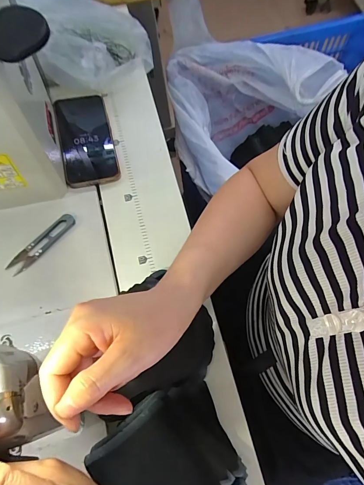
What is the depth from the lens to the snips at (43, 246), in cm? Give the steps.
Edges: (8, 270), (72, 215)
Real span across the view ≈ 11.1 cm
Apparent span = sqrt((72 - 8)^2 + (270 - 215)^2) = 84 px
Focal length ≈ 300 px
Distance from the camera = focal length * real span / apparent span = 300 * 11.1 / 84 = 39.6 cm
